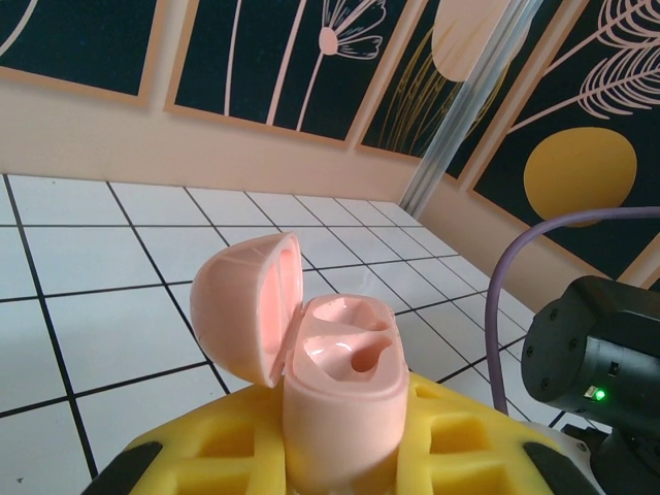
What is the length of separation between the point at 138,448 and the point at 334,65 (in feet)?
2.05

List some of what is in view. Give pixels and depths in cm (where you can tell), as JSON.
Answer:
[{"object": "lid", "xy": [242, 309], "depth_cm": 6.5}, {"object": "pink charging case", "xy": [345, 376]}]

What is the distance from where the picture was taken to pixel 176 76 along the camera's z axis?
0.48m

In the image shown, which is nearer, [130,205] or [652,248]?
[130,205]

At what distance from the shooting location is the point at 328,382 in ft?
0.20

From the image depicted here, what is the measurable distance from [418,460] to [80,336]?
0.32 metres

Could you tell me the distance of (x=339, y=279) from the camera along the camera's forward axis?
53.3 cm

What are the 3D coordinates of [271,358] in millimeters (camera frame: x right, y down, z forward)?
(-10, 19, 70)

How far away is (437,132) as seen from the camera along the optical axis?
866mm

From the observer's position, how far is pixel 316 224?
0.65 metres

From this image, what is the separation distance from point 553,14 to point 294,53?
1.690 feet

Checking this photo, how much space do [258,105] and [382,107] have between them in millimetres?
250

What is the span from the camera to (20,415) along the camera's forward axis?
24.3cm

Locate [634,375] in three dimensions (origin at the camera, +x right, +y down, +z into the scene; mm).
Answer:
(142, 58, 187)

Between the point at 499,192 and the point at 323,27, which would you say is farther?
the point at 499,192

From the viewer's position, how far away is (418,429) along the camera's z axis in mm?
66

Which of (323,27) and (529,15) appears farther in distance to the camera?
(529,15)

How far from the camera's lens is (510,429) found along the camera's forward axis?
6.6 centimetres
